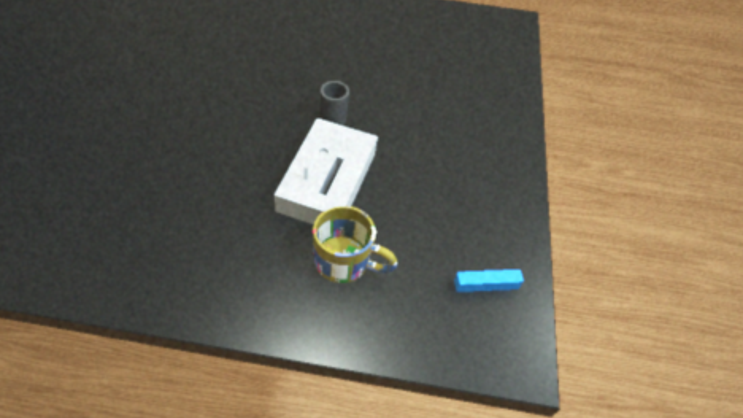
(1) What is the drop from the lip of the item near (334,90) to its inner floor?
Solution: 5cm
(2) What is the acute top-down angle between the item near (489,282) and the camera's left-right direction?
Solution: 7°
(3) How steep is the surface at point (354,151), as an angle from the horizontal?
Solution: 0°
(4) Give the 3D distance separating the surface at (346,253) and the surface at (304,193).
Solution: 9cm
